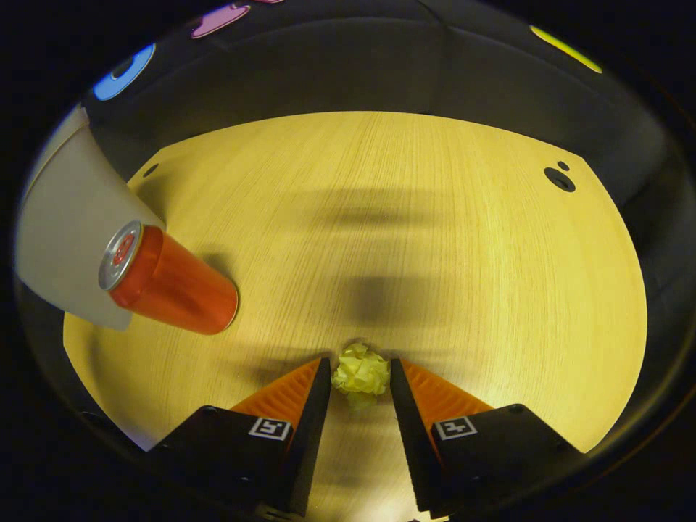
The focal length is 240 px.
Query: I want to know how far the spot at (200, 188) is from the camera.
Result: 0.273 metres.
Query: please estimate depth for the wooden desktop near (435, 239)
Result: 0.193 metres.
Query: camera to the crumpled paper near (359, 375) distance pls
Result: 0.130 metres.
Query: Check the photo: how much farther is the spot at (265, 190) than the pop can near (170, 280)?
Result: 0.142 metres.
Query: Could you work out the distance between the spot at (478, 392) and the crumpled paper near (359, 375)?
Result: 0.094 metres.
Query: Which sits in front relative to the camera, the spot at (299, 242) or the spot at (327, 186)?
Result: The spot at (299, 242).
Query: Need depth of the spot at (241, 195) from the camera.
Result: 0.248 metres.
